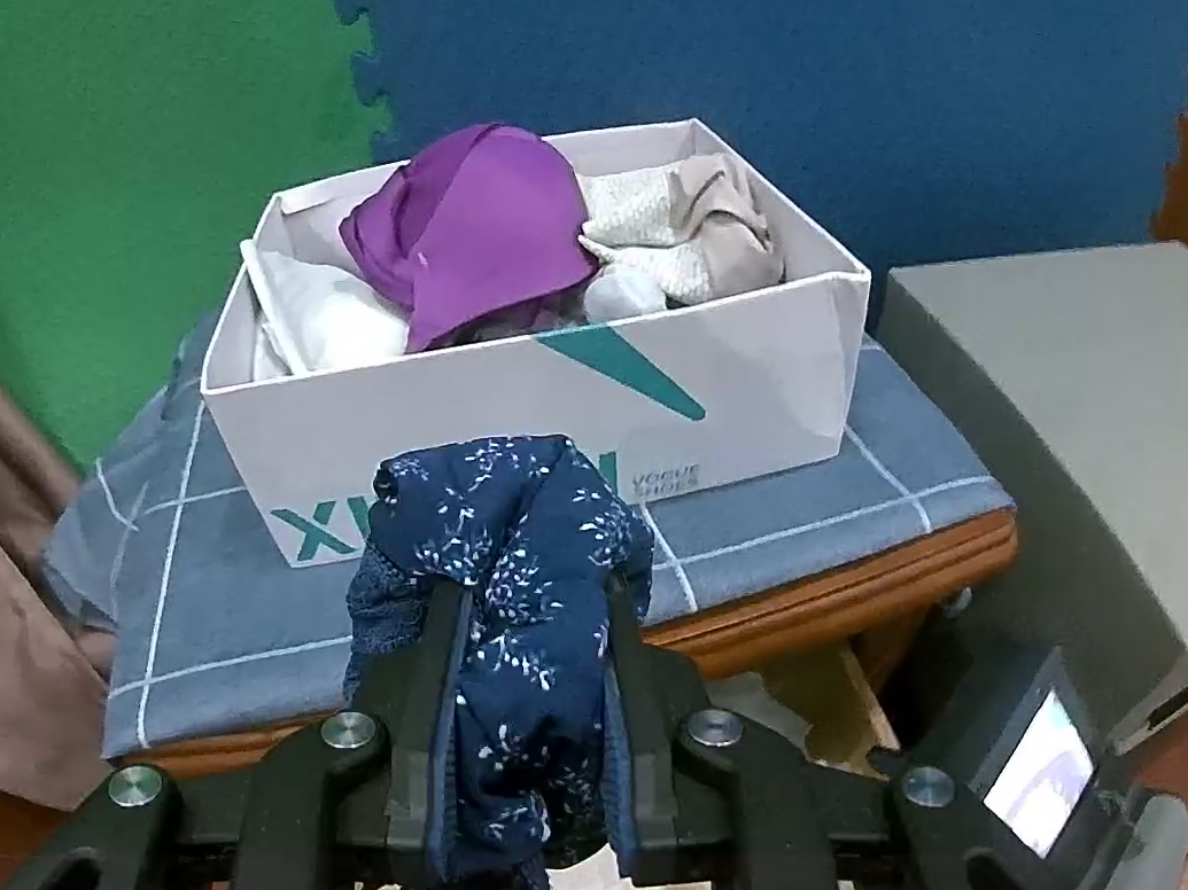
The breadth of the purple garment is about 0.129m.
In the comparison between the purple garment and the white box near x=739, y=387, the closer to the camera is the white box.
